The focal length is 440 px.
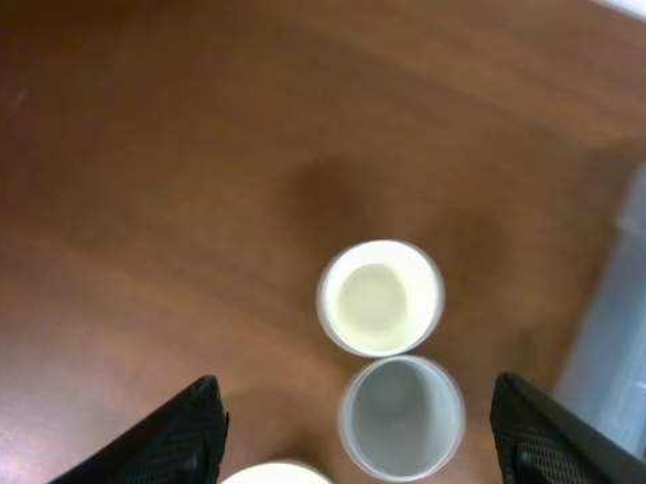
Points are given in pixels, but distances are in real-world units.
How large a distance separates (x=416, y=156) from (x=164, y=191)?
22.8cm

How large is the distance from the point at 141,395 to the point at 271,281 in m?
0.140

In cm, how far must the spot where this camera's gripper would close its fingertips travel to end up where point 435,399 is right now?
25.3

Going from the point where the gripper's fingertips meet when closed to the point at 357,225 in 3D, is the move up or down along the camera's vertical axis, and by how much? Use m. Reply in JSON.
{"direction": "up", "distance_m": 0.049}

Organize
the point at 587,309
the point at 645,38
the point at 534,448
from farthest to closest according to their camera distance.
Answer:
1. the point at 645,38
2. the point at 587,309
3. the point at 534,448

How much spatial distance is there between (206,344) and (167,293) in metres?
0.055

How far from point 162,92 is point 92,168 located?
0.093 meters

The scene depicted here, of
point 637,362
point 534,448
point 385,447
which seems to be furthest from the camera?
point 385,447

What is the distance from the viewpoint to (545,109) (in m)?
0.395

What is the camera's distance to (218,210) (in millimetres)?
395

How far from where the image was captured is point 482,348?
1.192 feet

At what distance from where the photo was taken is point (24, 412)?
377 millimetres

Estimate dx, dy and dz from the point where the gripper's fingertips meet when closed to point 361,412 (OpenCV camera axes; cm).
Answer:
(2.4, 10.5, 26.0)

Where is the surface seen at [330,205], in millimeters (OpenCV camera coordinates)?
(7, -33, 391)

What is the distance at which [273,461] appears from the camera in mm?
359

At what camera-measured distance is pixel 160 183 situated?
1.321ft

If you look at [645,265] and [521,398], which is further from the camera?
[645,265]

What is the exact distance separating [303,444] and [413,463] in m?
0.106

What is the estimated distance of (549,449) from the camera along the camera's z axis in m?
0.065

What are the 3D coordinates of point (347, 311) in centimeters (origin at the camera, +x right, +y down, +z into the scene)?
(2.2, 5.8, 36.7)

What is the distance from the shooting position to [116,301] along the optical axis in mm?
387

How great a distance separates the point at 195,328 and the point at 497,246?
27.1cm

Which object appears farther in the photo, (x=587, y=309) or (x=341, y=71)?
(x=341, y=71)

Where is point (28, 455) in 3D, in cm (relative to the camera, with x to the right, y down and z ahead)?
(-23.5, 17.2, 37.1)

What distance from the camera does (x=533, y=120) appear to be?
394mm

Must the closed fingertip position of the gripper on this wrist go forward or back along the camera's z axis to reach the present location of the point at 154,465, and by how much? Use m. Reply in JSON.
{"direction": "back", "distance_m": 0.028}

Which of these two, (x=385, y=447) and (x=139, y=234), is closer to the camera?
(x=385, y=447)
